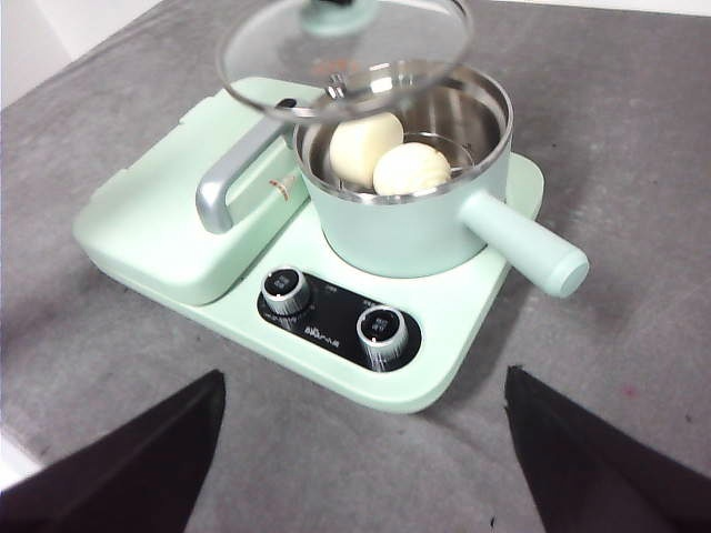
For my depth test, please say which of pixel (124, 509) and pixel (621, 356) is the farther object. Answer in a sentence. Of pixel (124, 509) and pixel (621, 356), the one with the larger depth is pixel (621, 356).
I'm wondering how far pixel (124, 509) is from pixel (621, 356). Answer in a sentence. The real-world distance between pixel (621, 356) and pixel (124, 509) is approximately 36.8 cm.
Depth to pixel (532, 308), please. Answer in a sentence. The range from the camera to pixel (532, 308) is 40.7 cm.
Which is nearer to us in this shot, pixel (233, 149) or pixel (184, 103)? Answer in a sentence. Measured from the camera, the closer of pixel (233, 149) and pixel (184, 103) is pixel (233, 149).
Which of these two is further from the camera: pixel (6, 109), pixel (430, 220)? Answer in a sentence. Out of pixel (6, 109) and pixel (430, 220), the one further from the camera is pixel (6, 109).
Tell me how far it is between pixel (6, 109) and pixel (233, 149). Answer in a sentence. Between pixel (6, 109) and pixel (233, 149), the distance is 62.3 cm.
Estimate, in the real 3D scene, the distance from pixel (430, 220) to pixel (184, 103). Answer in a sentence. The distance separating pixel (430, 220) and pixel (184, 103) is roughly 51.8 cm.
